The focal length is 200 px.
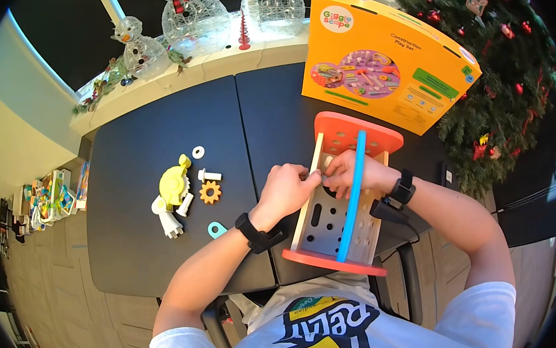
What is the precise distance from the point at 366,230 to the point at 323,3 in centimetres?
44.0

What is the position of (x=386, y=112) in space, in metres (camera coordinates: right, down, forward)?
(0.304, -0.170, 0.491)

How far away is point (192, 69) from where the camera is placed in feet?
3.77

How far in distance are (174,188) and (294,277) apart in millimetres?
338

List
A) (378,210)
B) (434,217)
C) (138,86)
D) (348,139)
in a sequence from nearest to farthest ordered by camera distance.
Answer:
(434,217)
(378,210)
(348,139)
(138,86)

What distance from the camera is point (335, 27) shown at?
31.2 cm

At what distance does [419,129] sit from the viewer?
0.49 meters

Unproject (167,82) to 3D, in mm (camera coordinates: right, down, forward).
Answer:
(-759, -635, 1154)

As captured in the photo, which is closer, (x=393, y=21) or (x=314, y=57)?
(x=393, y=21)

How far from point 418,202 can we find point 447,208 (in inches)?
2.08

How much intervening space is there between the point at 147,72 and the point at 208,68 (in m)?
0.47

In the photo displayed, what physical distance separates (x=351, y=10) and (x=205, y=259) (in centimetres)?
49.9

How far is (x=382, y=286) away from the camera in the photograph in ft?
1.91

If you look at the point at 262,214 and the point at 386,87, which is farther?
the point at 386,87

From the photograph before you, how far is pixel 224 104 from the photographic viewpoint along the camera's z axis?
0.55 metres

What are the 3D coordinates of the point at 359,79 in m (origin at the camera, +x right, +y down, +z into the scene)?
(0.199, -0.228, 0.425)

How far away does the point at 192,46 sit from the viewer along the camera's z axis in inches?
42.62

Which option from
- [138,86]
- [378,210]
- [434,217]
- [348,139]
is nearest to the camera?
[434,217]

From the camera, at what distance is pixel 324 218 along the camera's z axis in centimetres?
42.8

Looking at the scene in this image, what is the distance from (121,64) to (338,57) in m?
1.52

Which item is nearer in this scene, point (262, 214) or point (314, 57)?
point (262, 214)

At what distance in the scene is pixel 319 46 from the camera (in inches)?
14.52

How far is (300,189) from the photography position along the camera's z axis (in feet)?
1.09
